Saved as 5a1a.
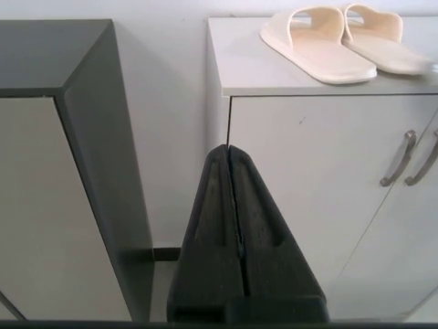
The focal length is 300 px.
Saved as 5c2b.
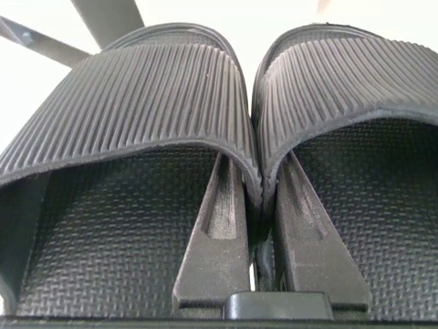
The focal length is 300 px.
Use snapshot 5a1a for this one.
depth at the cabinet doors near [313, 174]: 30.0cm
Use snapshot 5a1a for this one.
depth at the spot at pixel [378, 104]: 26.2cm
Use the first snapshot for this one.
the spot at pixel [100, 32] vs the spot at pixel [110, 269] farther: the spot at pixel [110, 269]
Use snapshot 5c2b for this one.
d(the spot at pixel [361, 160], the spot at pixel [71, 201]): 11.3cm
